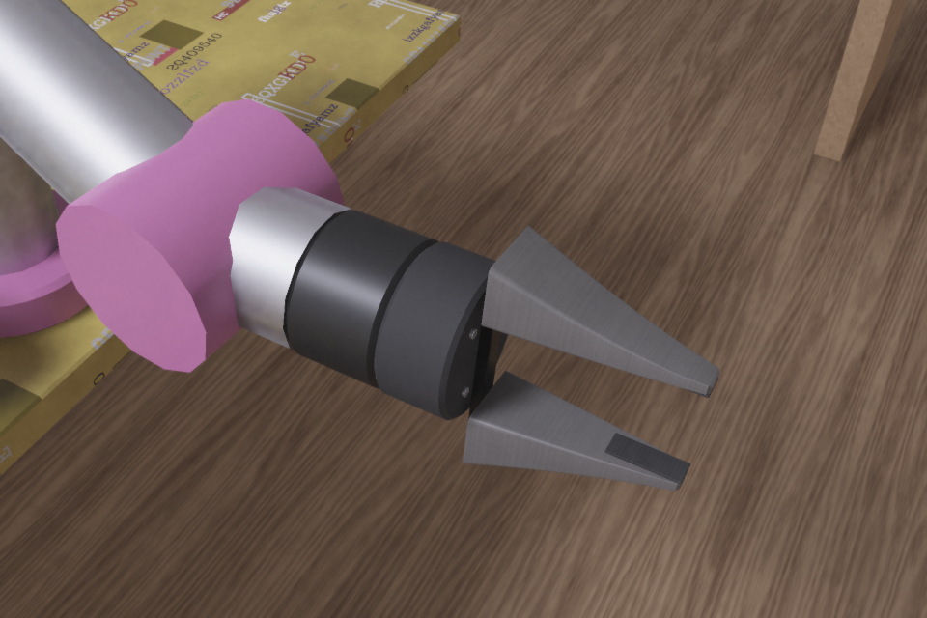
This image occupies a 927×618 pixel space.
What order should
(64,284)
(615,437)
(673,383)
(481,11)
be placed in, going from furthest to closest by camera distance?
(481,11)
(64,284)
(615,437)
(673,383)

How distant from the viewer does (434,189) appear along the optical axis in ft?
6.690

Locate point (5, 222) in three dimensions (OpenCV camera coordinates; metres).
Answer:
(-0.288, -0.054, 0.674)

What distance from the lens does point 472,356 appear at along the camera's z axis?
1.552 ft

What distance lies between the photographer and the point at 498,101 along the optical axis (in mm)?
2260

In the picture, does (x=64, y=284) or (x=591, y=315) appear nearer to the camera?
(x=591, y=315)

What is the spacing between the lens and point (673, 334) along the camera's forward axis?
1773 millimetres

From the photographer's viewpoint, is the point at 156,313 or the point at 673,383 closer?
the point at 673,383

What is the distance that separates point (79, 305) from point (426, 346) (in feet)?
1.189

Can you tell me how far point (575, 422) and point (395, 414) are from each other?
1.168 meters

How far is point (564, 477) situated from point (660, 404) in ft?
0.704

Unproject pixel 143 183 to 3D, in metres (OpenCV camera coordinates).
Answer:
(-0.143, -0.056, 0.480)

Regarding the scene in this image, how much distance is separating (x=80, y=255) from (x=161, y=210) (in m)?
0.061

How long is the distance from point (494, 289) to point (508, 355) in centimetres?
130.1

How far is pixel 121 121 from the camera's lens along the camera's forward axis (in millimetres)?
506

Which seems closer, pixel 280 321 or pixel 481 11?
pixel 280 321

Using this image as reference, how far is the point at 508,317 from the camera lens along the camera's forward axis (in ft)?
1.441

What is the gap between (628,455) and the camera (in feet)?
1.539

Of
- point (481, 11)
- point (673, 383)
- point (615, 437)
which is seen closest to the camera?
point (673, 383)

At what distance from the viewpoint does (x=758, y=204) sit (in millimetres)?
2028

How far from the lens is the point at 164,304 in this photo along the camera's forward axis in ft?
1.590

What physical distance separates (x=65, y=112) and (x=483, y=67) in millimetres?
1915

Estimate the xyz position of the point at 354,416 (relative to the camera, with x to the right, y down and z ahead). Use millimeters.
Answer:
(-165, 164, 1632)
